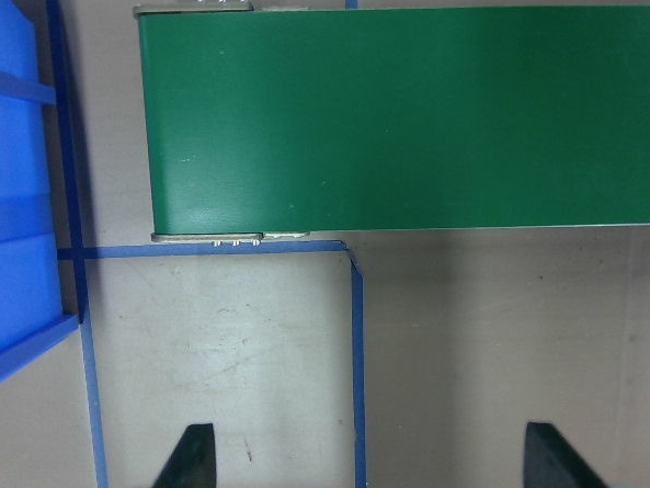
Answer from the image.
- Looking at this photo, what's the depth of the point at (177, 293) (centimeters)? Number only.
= 44.6
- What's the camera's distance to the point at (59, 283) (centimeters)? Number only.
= 44.5
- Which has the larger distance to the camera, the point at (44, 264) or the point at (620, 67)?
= point at (44, 264)
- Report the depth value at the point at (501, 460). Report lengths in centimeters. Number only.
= 46.6
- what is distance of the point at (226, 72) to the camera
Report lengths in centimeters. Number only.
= 35.3
